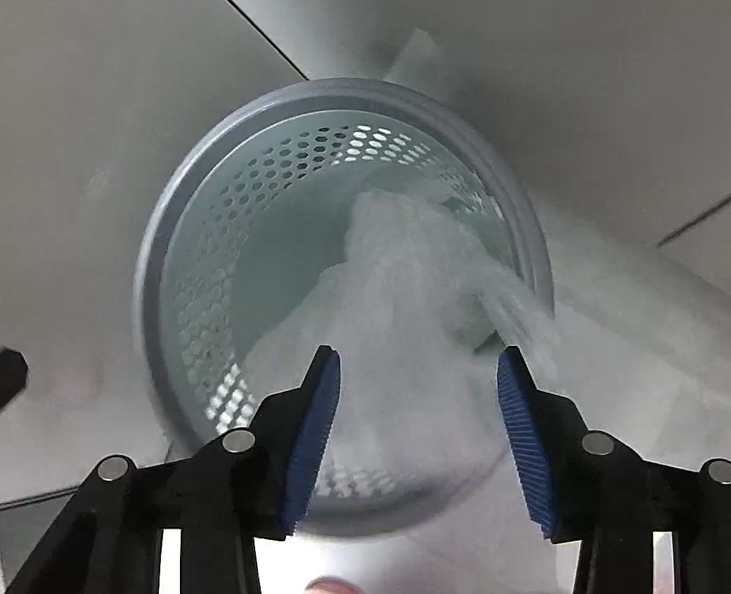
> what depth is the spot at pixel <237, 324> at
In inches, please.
14.0
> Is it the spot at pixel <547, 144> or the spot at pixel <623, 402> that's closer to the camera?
spot at pixel <547, 144>
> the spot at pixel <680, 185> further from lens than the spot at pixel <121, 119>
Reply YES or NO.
NO.
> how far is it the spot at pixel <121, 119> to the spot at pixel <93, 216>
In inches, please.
2.9
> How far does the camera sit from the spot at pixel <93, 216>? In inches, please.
10.7
